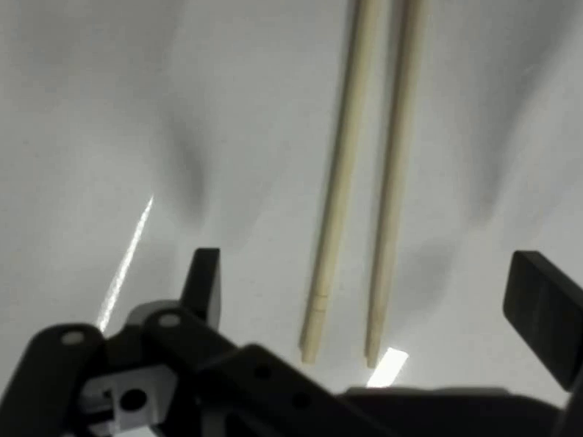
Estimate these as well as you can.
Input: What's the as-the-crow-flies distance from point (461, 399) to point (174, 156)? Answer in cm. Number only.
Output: 10
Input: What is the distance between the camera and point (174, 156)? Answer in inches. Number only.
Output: 6
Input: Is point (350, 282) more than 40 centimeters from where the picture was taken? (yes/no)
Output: No
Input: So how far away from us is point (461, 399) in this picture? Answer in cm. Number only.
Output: 10
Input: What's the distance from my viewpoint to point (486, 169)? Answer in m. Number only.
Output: 0.17
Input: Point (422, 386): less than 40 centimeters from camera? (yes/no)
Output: Yes
